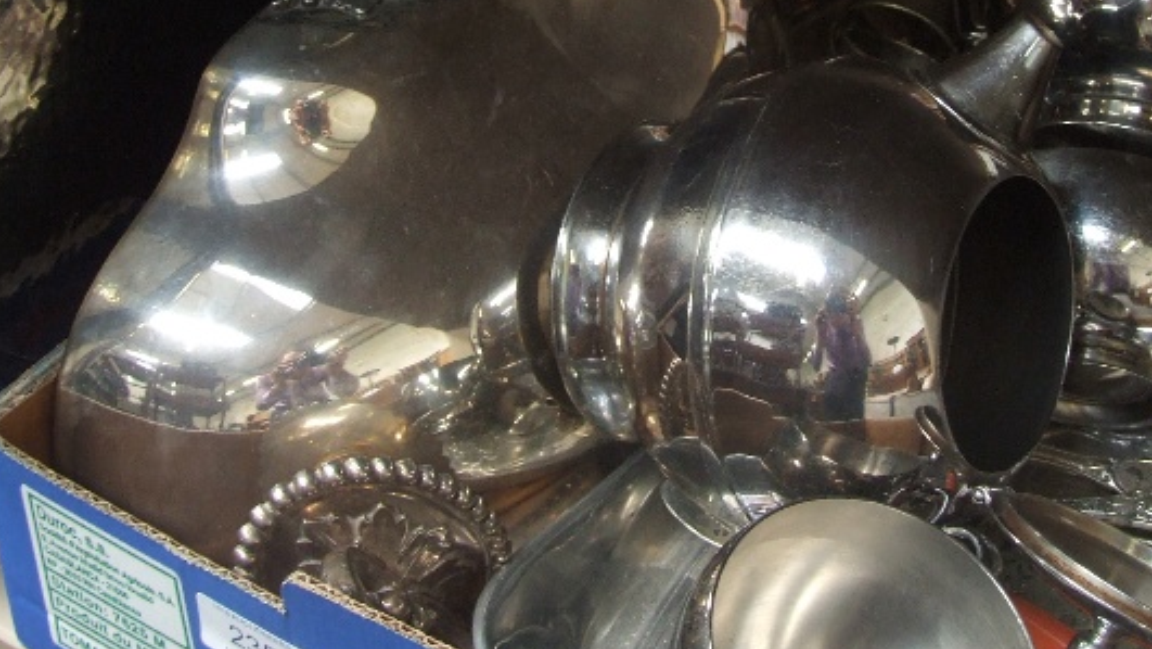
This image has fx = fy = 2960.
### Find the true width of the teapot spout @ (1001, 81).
34 millimetres

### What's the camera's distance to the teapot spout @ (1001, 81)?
1046 millimetres

